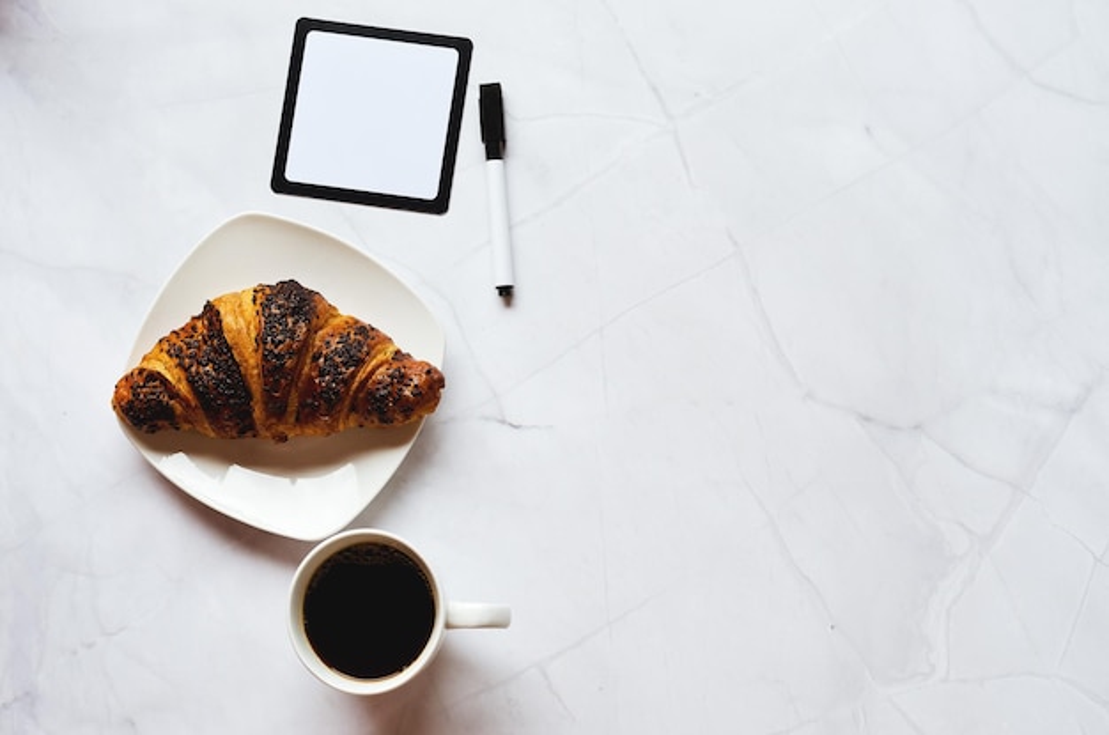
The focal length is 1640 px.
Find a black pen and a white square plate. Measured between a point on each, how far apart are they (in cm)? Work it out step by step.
Black pen: pixel (496, 186), depth: about 89.4 cm
White square plate: pixel (298, 463), depth: about 87.2 cm
Gap across the image: about 18.2 cm
Depth gap = 89.4 - 87.2 = 2.2 cm
Distance = sqrt(gap across the image^2 + depth gap^2) = sqrt(18.2^2 + 2.2^2) = 18.3 cm
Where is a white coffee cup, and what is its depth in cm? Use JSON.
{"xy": [372, 611], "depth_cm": 82.7}
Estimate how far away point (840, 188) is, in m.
0.908
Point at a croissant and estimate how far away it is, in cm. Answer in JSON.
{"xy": [275, 372], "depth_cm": 83.1}
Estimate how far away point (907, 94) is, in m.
0.914
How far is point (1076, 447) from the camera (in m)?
0.900
